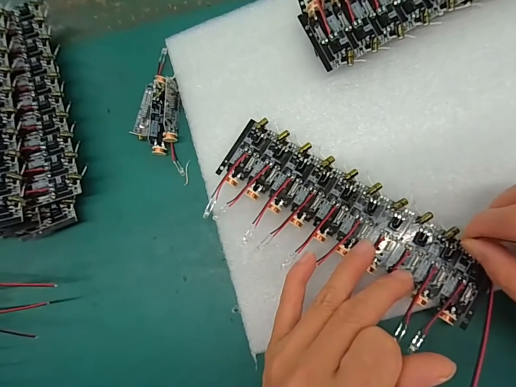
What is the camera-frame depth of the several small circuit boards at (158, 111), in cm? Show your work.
Opposite edges: (165, 46), (181, 175)
Actual span across the view ≈ 9.0 cm
Span in the image = √((181 − 165)² + (175 − 46)²) = 130 px
Focal length ≈ 320 px
Distance = focal length × actual span ÷ span in the image = 320 × 9.0 ÷ 130 = 22.2 cm
